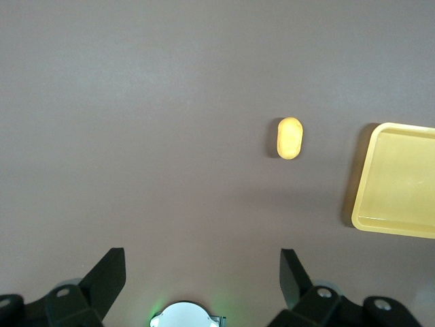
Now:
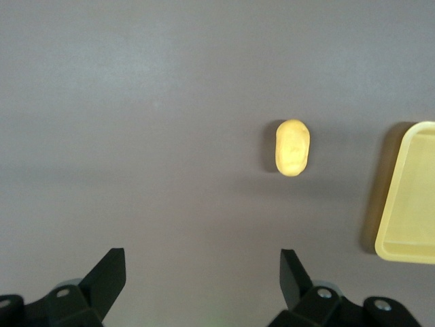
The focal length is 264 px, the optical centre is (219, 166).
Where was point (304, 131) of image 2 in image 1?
[299, 125]
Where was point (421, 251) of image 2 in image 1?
[387, 224]
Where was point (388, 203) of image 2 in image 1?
[361, 184]
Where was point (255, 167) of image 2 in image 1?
[261, 153]
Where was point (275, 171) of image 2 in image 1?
[276, 156]
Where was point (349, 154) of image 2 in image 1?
[332, 146]
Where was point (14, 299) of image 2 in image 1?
on the gripper
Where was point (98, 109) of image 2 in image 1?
[144, 103]
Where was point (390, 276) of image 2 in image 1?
[363, 245]
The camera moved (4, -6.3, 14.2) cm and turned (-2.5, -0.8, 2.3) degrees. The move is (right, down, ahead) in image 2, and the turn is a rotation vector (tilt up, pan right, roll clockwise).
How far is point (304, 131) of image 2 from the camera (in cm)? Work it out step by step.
Same point in image 1: (299, 125)
Lens distortion: small
Without the rotation = (299, 125) rotated by (2.5, 0.8, -2.3) degrees = (302, 110)
Parallax in y = 110 - 131 = -21 px
Pixels from centre = 110 - 166 = -56 px
Depth = (focal length · move down - pixels from centre · move ahead) / parallax = (264 · (-6.3) - (-56) · 14.2) / (-21) = (-1663.2 - (-795.2)) / (-21) = -868 / (-21) = 41.3 cm
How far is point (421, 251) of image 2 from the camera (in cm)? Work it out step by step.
Same point in image 1: (387, 224)
Lens distortion: small
Without the rotation = (387, 224) rotated by (2.5, 0.8, -2.3) degrees = (393, 206)
Parallax in y = 206 - 251 = -45 px
Pixels from centre = 206 - 166 = 40 px
Depth = (focal length · move down - pixels from centre · move ahead) / parallax = (264 · (-6.3) - 40 · 14.2) / (-45) = (-1663.2 - 568) / (-45) = -2231.2 / (-45) = 49.6 cm
